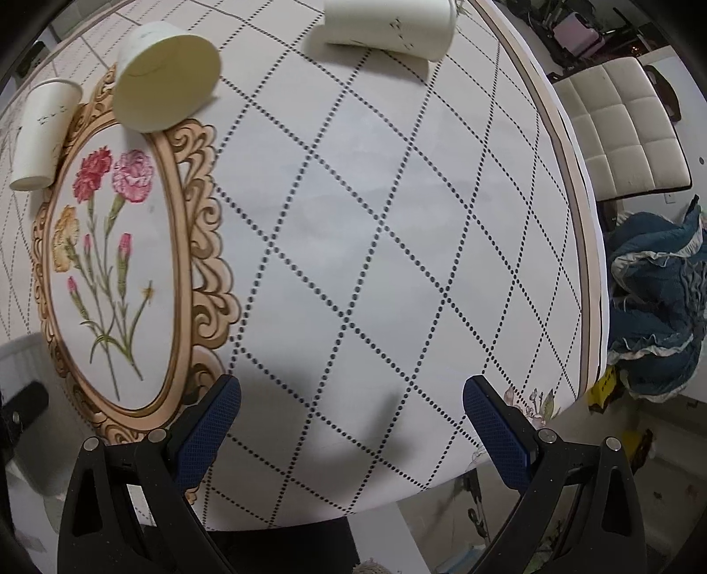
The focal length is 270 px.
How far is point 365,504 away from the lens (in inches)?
7.00

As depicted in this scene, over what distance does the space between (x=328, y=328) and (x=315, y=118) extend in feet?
0.446

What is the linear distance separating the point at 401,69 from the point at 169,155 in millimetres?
182

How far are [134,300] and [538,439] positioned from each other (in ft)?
0.715

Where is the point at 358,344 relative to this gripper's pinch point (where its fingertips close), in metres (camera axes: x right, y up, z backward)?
(0.003, 0.009, -0.036)

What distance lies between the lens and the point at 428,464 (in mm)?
184

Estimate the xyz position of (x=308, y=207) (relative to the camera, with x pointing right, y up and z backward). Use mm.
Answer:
(-25, 54, -153)

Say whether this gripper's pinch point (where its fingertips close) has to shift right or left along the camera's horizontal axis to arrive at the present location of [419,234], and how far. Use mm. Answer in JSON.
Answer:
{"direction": "right", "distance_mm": 42}

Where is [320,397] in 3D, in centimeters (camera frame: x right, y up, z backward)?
(-2.0, -6.2, -16.4)

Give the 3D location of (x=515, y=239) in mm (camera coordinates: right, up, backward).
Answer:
(128, 47, -182)

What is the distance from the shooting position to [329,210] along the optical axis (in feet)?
0.511

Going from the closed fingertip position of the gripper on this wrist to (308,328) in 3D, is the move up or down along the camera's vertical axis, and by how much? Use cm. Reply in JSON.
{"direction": "up", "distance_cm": 1.9}

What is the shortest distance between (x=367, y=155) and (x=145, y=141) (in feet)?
0.525

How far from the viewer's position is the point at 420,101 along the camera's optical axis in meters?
0.159

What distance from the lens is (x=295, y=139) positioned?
5.81 inches

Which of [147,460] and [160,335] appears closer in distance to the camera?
[147,460]

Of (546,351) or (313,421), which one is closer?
(313,421)

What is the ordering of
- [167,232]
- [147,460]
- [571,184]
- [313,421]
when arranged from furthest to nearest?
[571,184]
[313,421]
[167,232]
[147,460]

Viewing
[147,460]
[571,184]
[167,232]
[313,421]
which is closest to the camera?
[147,460]

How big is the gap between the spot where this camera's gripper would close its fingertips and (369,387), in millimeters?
46

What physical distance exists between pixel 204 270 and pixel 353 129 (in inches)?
5.09

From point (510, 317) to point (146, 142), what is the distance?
0.301 meters

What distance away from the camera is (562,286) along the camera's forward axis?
0.646 ft

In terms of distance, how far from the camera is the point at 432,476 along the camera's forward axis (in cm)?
18.6

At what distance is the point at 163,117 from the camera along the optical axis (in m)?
0.115

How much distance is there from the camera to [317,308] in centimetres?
15.9

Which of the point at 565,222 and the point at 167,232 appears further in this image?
the point at 565,222
